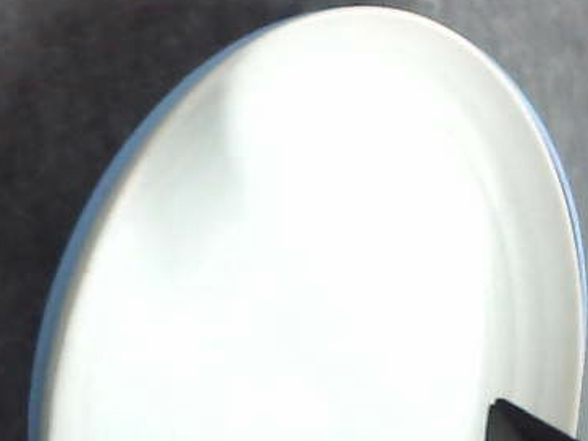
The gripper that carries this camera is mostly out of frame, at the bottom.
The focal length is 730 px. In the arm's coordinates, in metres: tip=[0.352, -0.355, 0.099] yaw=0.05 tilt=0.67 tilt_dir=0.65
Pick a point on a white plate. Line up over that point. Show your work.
White plate: pixel (323, 259)
Going straight down, the gripper lands at: (95, 372)
Offset right in the image ≈ 0.072 m
Offset up in the image ≈ 0.026 m
Image right, in the arm's axes = (cos(yaw), sin(yaw)) = (cos(0.05), sin(0.05)) = (0.999, 0.050)
Image up, in the arm's axes = (-sin(yaw), cos(yaw)) = (-0.050, 0.999)
Move = offset right × image right + offset up × image up = 0.072 × (0.999, 0.050) + 0.026 × (-0.050, 0.999) = (0.071, 0.030) m
New position = tip + move = (0.352, -0.355) + (0.071, 0.030) = (0.423, -0.325) m
Distance to move = √(0.071² + 0.030²) = 0.077 m
Already lined up (within 0.02 m)? 0.077 ≥ 0.02, so no
